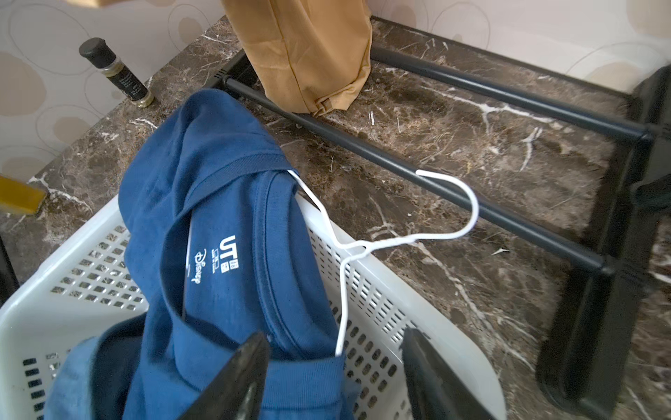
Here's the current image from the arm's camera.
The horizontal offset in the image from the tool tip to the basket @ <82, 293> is 10.4 inches left.
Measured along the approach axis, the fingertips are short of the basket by 4.5 inches.
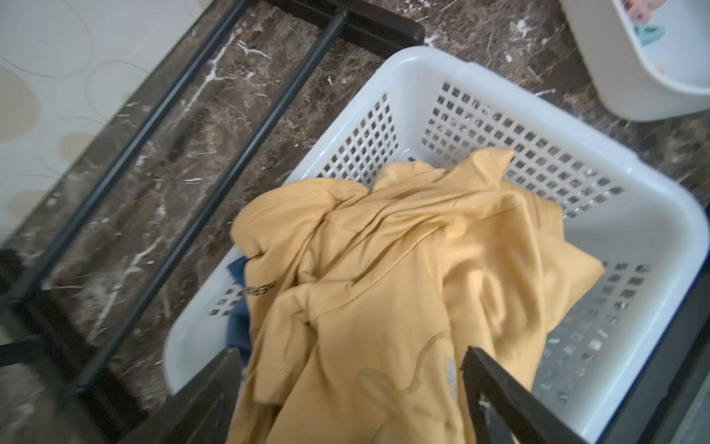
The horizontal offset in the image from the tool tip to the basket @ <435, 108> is 3.3 inches right.
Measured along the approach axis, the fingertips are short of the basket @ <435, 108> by 8.4 inches.
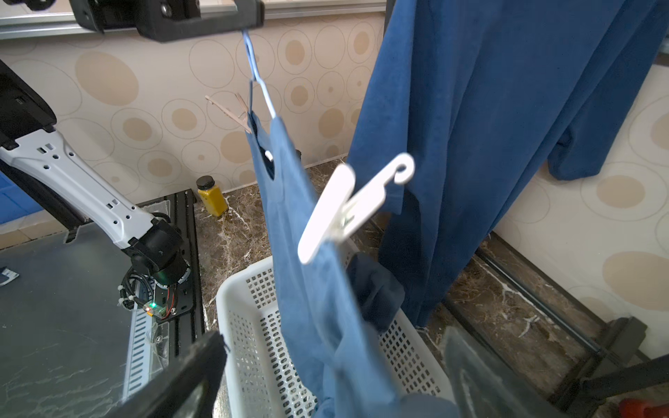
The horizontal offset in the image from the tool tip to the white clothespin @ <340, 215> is 0.1 inches right.
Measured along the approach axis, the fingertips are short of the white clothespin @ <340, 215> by 2.5 inches.
